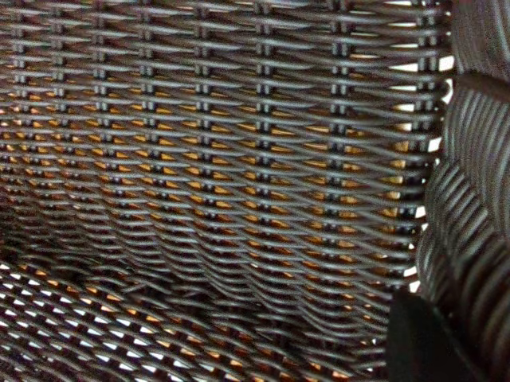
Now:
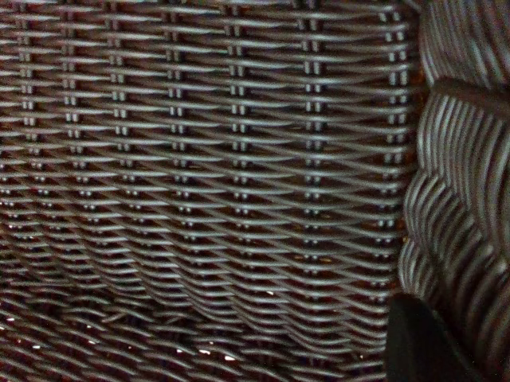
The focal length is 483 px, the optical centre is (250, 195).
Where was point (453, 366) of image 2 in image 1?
on the gripper
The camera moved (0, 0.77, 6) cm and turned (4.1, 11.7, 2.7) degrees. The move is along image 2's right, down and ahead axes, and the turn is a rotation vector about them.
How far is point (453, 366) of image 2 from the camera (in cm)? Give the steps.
Same point in image 1: it moves with the camera, so can't triangulate
Estimated depth ≈ 9.0 cm
